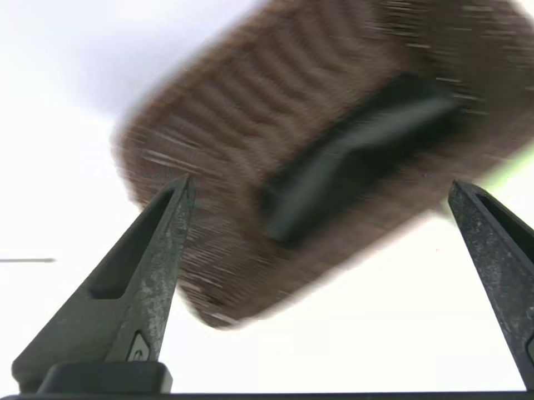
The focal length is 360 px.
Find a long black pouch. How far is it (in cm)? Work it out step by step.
Position in the image: (355, 155)
Endpoints: (332, 125), (376, 186)
Span in the image = sqrt((376 - 332)^2 + (186 - 125)^2) = 75 px
Real span: about 6.8 cm
Depth = focal length * real span / span in the image = 360 * 6.8 / 75 = 32.6 cm
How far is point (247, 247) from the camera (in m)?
0.352
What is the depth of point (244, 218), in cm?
36.4
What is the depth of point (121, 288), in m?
0.078
